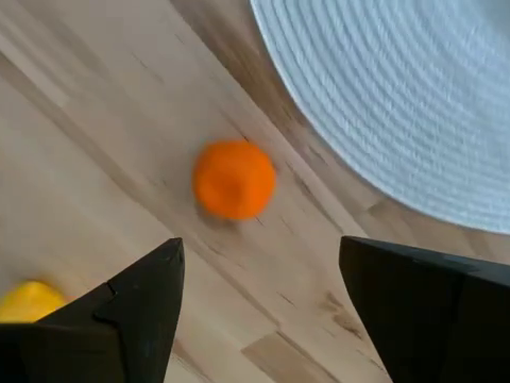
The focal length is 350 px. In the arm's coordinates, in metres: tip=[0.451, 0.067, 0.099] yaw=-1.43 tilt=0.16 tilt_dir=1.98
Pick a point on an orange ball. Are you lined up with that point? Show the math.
Orange ball: at (234, 180)
Where the gripper would land: (275, 170)
Offset right in the image ≈ -0.021 m
Offset up in the image ≈ -0.004 m
Image right, in the arm's axes = (cos(yaw), sin(yaw)) = (cos(-1.43), sin(-1.43)) = (0.140, -0.990)
Image up, in the arm's axes = (-sin(yaw), cos(yaw)) = (0.990, 0.140)
Move = offset right × image right + offset up × image up = -0.021 × (0.140, -0.990) + (-0.004) × (0.990, 0.140) = (-0.007, 0.020) m
Target = tip + move = (0.451, 0.067) + (-0.007, 0.020) = (0.444, 0.087) m
Distance to move = √((-0.007)² + 0.020²) = 0.021 m
Lined up (within 0.02 m)? 0.021 ≥ 0.02, so no
